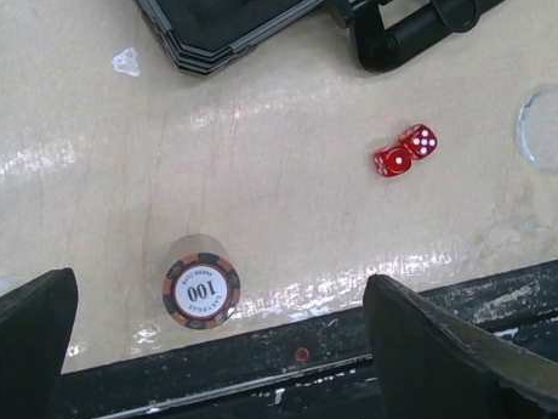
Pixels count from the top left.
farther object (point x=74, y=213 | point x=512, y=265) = point x=512, y=265
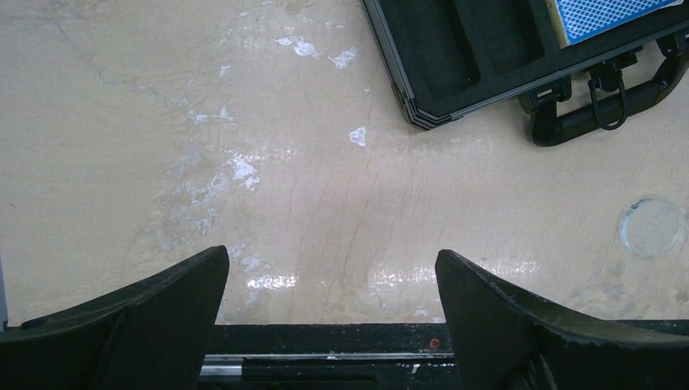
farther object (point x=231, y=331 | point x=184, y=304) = point x=231, y=331
